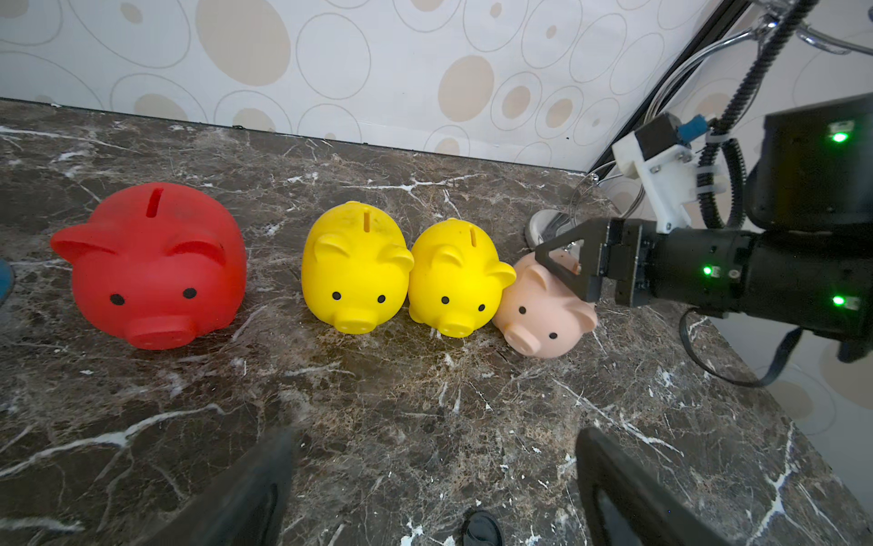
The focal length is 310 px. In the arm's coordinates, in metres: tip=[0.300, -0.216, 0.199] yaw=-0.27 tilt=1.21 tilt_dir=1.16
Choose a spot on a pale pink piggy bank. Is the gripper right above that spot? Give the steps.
Pale pink piggy bank: at (544, 319)
Where the gripper would land: (349, 512)
Error right in the image ≈ 0.161 m
Error up in the image ≈ 0.147 m
Image right, in the arm's axes = (cos(yaw), sin(yaw)) = (cos(-0.27), sin(-0.27)) = (0.964, -0.267)
Image up, in the arm's axes = (-sin(yaw), cos(yaw)) = (0.267, 0.964)
Move = error right × image right + error up × image up = 0.161 × (0.964, -0.267) + 0.147 × (0.267, 0.964) = (0.194, 0.099) m
Target = tip + move = (0.300, -0.216) + (0.194, 0.099) = (0.494, -0.117) m
Distance to move = √(0.194² + 0.099²) = 0.218 m
Lined up (within 0.02 m)? 0.218 ≥ 0.02, so no
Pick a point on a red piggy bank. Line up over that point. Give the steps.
Red piggy bank: at (156, 255)
Where the gripper would land: (349, 512)
Error right in the image ≈ -0.156 m
Error up in the image ≈ 0.113 m
Image right, in the arm's axes = (cos(yaw), sin(yaw)) = (cos(-0.27), sin(-0.27)) = (0.964, -0.267)
Image up, in the arm's axes = (-sin(yaw), cos(yaw)) = (0.267, 0.964)
Move = error right × image right + error up × image up = -0.156 × (0.964, -0.267) + 0.113 × (0.267, 0.964) = (-0.120, 0.151) m
Target = tip + move = (0.300, -0.216) + (-0.120, 0.151) = (0.180, -0.065) m
Distance to move = √((-0.120)² + 0.151²) = 0.193 m
Lined up to begin with (within 0.02 m)? 0.193 ≥ 0.02, so no
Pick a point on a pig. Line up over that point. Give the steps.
Pig: at (359, 260)
Where the gripper would land: (349, 512)
Error right in the image ≈ -0.031 m, after correcting for the viewing angle (in raw pixels, the point is right of the landing spot)
Error up in the image ≈ 0.145 m
Image right, in the arm's axes = (cos(yaw), sin(yaw)) = (cos(-0.27), sin(-0.27)) = (0.964, -0.267)
Image up, in the arm's axes = (-sin(yaw), cos(yaw)) = (0.267, 0.964)
Move = error right × image right + error up × image up = -0.031 × (0.964, -0.267) + 0.145 × (0.267, 0.964) = (0.009, 0.148) m
Target = tip + move = (0.300, -0.216) + (0.009, 0.148) = (0.309, -0.068) m
Distance to move = √(0.009² + 0.148²) = 0.148 m
Lined up to begin with (within 0.02 m)? 0.148 ≥ 0.02, so no
